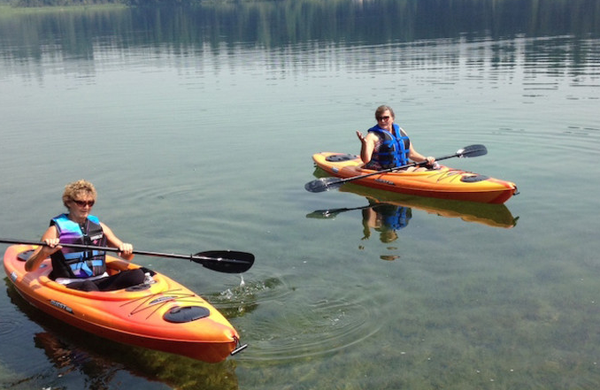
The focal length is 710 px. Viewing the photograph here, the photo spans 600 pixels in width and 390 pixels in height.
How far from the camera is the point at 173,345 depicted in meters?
6.38

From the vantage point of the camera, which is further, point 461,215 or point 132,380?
point 461,215

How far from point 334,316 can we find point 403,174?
4630mm

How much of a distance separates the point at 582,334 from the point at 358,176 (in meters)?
5.52

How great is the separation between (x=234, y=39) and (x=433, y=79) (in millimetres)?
23556

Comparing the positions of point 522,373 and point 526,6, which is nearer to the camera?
point 522,373

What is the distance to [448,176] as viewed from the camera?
11.2 meters

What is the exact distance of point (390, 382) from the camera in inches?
243

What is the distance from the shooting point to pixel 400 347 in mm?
6706

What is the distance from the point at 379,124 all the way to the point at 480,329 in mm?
5239

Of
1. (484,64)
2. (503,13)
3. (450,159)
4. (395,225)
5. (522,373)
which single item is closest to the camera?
(522,373)

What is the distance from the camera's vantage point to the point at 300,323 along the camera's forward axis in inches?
282

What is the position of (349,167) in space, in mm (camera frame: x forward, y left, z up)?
(12426, -852, 476)

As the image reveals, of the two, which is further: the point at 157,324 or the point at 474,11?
the point at 474,11

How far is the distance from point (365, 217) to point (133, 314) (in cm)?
496

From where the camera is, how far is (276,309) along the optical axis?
746 centimetres

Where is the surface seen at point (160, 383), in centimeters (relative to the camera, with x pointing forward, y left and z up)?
(632, 124, -168)

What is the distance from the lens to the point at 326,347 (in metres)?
6.69

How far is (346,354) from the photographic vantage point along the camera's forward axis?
660cm

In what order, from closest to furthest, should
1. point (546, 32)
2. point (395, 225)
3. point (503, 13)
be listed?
point (395, 225) → point (546, 32) → point (503, 13)

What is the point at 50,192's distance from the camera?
1234 cm

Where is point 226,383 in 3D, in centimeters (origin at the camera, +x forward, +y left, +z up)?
(628, 65, -167)

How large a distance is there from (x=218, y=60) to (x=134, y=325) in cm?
2672
